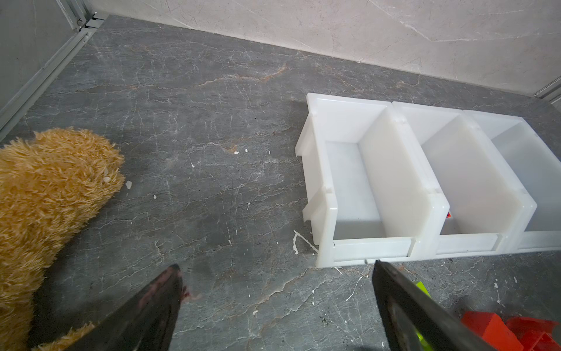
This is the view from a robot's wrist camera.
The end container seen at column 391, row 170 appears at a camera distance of 25 centimeters.
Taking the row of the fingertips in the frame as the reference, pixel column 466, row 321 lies below it.
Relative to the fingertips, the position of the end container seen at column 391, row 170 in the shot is higher.
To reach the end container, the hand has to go right.
